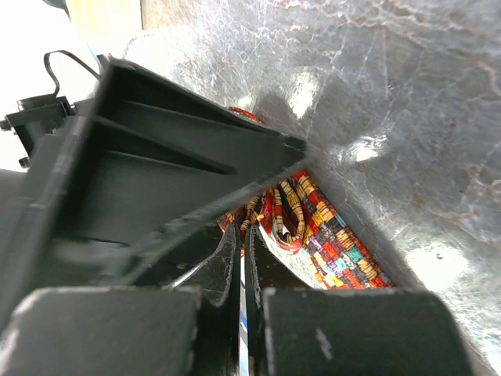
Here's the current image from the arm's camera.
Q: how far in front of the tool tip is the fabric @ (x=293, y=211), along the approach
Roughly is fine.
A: 10 mm
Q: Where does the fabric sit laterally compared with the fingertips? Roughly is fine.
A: 24 mm to the right
